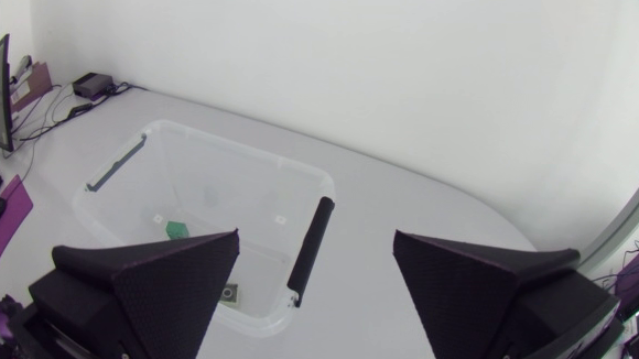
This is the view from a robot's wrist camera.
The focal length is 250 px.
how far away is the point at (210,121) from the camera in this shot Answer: 0.618 meters.
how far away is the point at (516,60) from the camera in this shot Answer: 0.358 meters.
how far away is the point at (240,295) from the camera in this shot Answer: 0.330 meters.
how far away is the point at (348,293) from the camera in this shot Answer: 0.364 meters.
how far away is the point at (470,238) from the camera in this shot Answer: 0.479 meters.
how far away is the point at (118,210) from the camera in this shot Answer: 0.272 meters.
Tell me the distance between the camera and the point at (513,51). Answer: 0.348 meters.
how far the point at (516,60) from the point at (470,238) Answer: 0.407 meters.
